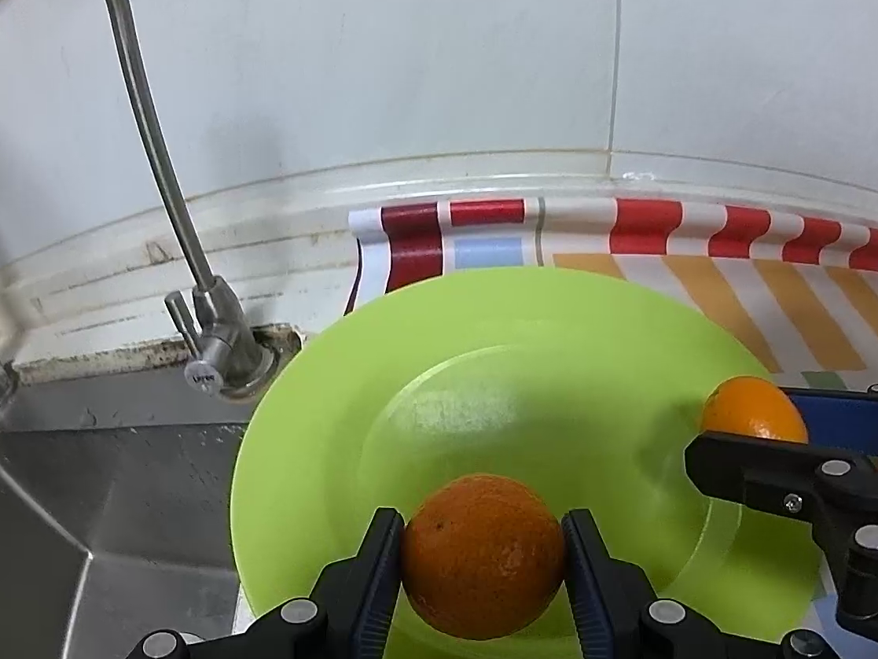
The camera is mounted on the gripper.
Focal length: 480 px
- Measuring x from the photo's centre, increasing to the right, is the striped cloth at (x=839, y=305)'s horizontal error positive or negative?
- positive
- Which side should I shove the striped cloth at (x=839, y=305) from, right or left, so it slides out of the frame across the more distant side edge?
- right
